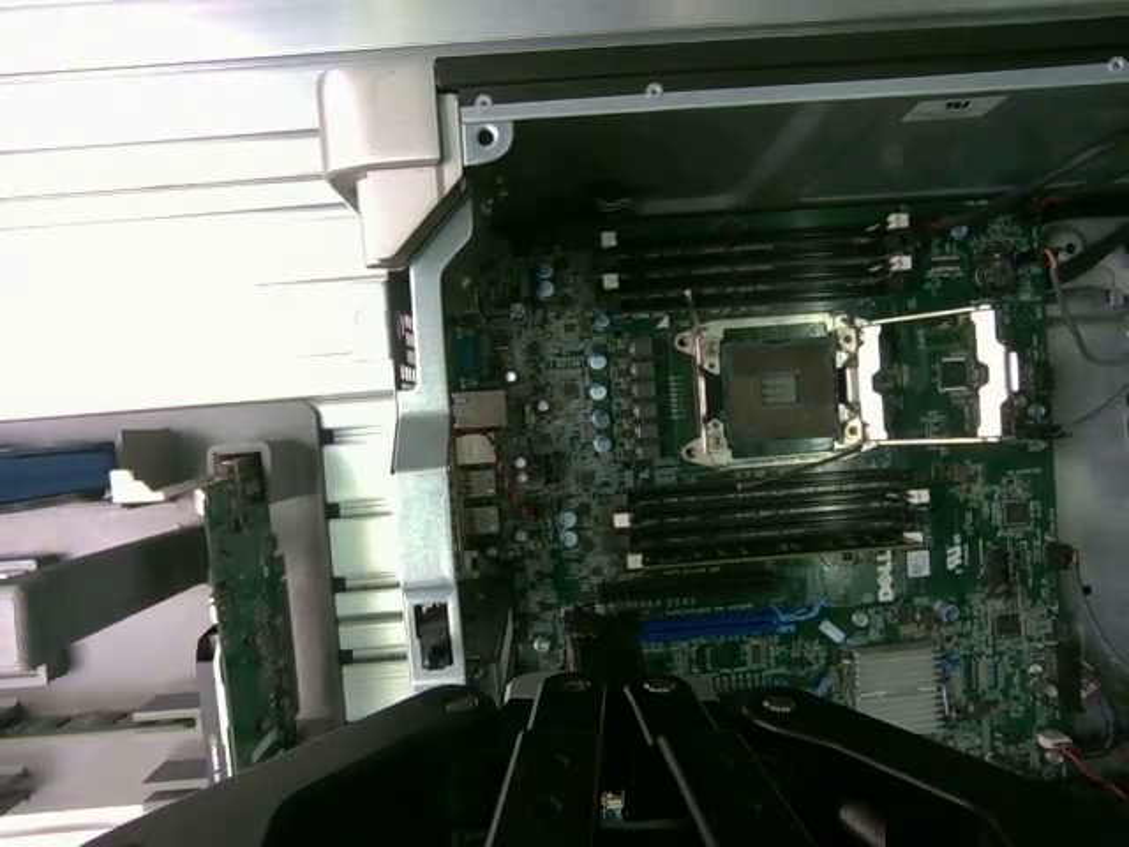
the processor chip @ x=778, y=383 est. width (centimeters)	5.8
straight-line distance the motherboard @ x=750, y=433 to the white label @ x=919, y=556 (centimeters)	11.0
